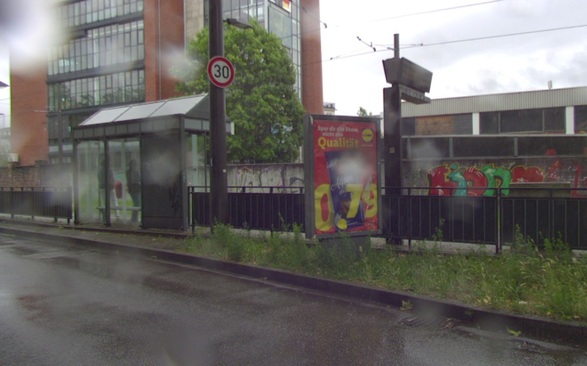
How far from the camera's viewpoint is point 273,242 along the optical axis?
895 cm

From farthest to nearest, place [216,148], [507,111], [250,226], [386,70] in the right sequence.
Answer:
[216,148] → [507,111] → [250,226] → [386,70]

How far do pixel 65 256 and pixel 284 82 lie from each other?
25.4 meters

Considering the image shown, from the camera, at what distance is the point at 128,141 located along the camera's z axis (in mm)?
14301

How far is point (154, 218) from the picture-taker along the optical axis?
11207 mm

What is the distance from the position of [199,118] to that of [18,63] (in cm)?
4442

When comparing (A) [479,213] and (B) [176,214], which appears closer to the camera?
(A) [479,213]

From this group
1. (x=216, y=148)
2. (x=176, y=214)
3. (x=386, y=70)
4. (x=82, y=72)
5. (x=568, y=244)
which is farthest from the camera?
(x=82, y=72)

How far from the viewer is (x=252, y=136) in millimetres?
32720

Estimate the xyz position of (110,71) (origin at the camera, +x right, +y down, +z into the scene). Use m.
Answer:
(-15.46, -9.21, 40.88)

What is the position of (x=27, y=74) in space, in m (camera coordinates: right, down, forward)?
(-25.30, -10.06, 46.49)

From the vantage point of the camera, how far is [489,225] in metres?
7.07

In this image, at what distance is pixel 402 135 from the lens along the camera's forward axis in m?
7.97

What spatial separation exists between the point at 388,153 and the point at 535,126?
16.4m

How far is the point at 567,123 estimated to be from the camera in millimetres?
20457

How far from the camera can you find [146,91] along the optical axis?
38842 mm

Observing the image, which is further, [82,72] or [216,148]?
[82,72]

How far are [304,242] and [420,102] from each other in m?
4.05

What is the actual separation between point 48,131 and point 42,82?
4.52 metres

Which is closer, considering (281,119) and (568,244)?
(568,244)

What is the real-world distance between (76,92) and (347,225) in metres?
41.8

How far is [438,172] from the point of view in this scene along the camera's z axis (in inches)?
663

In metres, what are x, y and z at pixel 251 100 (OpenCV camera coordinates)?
(-2.75, -5.40, 31.60)
